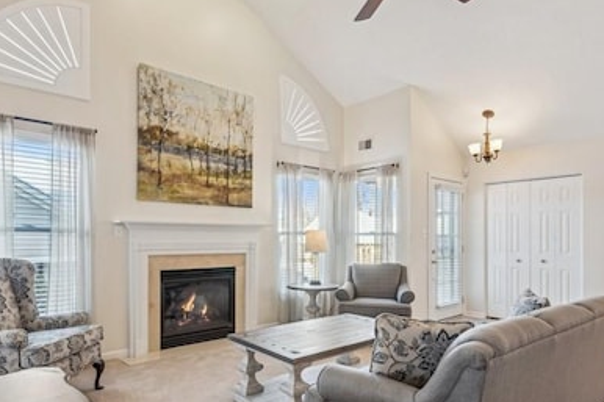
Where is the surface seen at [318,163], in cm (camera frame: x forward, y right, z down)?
(629, 23, -53)

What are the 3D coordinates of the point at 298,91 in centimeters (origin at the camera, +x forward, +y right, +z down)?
(620, -7, -155)

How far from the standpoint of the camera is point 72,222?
402 cm

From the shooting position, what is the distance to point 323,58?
6.00 m

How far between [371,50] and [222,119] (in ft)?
6.83

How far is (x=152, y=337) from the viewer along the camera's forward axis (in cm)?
443

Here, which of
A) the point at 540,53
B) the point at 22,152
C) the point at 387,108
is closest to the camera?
the point at 22,152

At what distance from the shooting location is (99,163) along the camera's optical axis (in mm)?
4297

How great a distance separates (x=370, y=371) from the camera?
187 cm

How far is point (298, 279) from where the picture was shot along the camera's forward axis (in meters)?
5.82

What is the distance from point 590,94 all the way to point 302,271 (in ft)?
13.4

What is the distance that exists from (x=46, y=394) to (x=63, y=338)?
2.26 metres

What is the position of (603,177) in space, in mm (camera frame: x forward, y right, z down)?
(5480, 3818, -280)

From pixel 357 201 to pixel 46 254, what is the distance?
405cm

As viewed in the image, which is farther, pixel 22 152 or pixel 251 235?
pixel 251 235

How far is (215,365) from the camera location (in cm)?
400

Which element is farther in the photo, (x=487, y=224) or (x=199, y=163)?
(x=487, y=224)

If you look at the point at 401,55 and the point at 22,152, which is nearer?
the point at 22,152

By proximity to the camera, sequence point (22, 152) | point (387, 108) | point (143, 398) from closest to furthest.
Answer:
point (143, 398)
point (22, 152)
point (387, 108)

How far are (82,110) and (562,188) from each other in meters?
6.00

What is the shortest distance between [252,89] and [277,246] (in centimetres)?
209

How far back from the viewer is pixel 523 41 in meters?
4.68

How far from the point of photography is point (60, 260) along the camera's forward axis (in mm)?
3923
